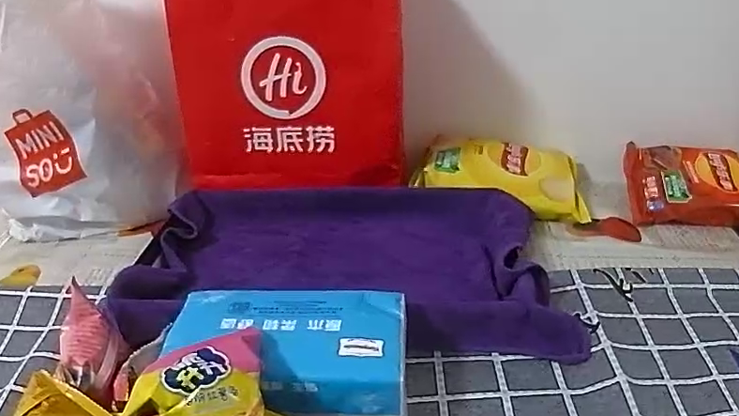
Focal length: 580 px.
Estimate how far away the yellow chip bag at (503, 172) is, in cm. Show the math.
Physical size: about 17.3 cm
Edge pixels: (426, 152), (583, 194)
Size in the image = sqrt((583 - 426)^2 + (194 - 152)^2) = 163 px
Depth = focal length * physical size / size in the image = 580 * 17.3 / 163 = 61.6 cm
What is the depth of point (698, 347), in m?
0.428
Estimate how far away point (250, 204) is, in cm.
56.8
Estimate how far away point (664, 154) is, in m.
0.633
